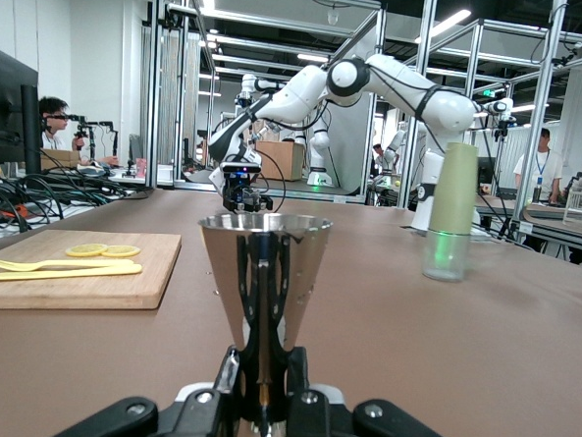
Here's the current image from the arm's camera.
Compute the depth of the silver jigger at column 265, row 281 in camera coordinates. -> Close to 12cm.
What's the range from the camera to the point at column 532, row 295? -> Maybe 61cm.
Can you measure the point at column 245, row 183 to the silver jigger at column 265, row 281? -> Looks like 103cm.
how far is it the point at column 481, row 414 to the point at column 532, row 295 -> 41cm or so.
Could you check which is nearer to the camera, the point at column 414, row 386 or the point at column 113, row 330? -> The point at column 414, row 386 is nearer.
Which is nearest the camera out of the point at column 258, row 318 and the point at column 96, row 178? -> Going with the point at column 258, row 318.
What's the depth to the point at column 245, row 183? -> 113cm from the camera.
